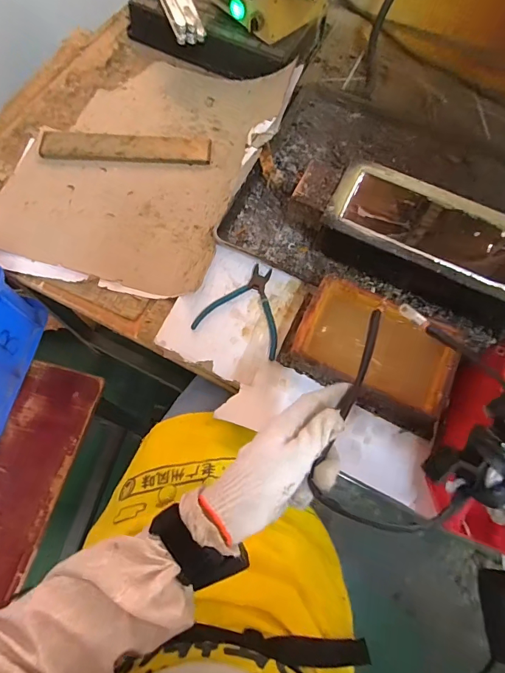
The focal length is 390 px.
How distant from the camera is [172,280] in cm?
62.2

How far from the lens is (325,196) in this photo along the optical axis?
578 mm

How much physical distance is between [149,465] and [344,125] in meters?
0.686

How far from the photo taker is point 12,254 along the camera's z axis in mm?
627

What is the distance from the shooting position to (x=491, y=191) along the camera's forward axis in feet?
2.312

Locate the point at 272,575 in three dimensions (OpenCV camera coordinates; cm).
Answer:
(2.2, 26.5, 43.1)

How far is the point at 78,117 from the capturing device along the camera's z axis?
745 mm

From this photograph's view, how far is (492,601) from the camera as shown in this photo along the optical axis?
0.370 m

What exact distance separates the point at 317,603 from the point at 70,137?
0.819 meters

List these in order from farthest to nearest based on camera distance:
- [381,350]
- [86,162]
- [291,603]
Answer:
[86,162], [381,350], [291,603]

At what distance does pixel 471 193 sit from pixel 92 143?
2.256 feet

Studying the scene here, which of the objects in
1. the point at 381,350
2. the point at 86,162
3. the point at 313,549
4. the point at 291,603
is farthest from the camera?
the point at 86,162

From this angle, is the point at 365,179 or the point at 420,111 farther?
the point at 420,111

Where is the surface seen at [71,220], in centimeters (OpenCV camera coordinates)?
(-31.2, -20.0, 67.1)

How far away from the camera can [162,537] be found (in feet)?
0.996

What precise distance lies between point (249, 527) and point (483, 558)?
1.294 m

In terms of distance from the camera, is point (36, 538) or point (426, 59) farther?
point (426, 59)

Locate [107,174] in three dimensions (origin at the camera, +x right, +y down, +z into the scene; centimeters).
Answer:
(-26.1, -29.3, 70.3)

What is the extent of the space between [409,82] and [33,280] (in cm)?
82.6

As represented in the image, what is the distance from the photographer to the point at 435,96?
80.0 cm

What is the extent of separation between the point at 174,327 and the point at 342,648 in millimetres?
438

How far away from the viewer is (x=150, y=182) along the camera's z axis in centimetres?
69.4

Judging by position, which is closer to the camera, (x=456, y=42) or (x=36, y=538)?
(x=36, y=538)
